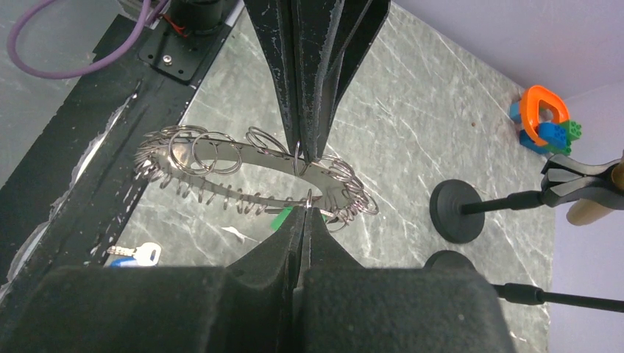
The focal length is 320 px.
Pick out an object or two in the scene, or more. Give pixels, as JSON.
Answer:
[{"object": "keyring", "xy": [257, 160]}]

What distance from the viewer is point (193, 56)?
1.416 feet

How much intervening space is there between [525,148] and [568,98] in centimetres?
21.4

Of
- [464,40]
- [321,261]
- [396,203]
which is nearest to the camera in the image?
[321,261]

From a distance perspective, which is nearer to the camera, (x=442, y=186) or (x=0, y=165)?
(x=0, y=165)

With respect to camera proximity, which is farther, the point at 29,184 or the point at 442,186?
the point at 442,186

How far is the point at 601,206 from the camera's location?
374 millimetres

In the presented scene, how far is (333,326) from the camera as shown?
0.03 metres

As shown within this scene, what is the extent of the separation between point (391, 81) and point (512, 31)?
0.973 ft

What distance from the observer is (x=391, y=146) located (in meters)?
0.53

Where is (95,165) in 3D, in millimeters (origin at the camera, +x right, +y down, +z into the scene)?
(-256, -11, 364)

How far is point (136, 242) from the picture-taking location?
0.36m

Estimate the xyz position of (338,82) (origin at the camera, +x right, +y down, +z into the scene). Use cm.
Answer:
(0.8, -3.8, 13.1)

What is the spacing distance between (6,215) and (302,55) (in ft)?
1.28

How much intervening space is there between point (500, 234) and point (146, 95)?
0.61 m

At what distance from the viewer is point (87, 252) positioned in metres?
0.34

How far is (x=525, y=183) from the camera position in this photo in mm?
634

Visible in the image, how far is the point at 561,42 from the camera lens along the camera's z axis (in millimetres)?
622
